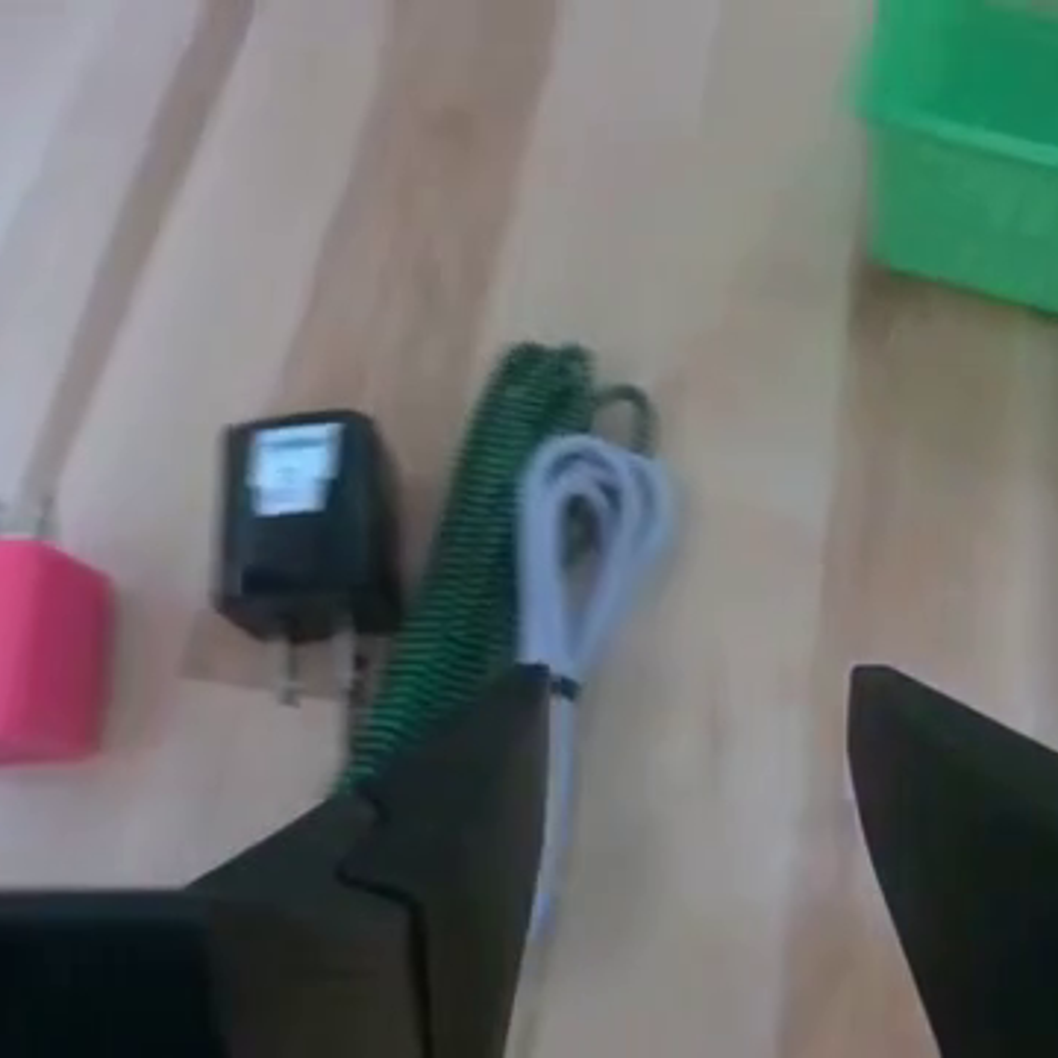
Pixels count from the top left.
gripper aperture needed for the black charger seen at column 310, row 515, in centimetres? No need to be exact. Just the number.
3
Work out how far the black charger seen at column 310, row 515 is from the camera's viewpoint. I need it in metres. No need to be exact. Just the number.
0.18
